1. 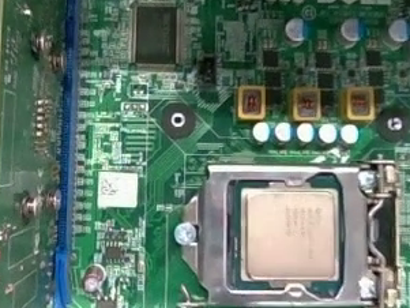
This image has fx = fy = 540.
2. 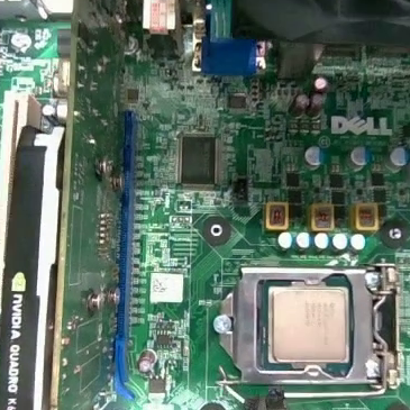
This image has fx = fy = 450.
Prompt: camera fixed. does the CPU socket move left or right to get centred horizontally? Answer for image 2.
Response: Left

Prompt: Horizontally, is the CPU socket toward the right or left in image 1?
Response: Right

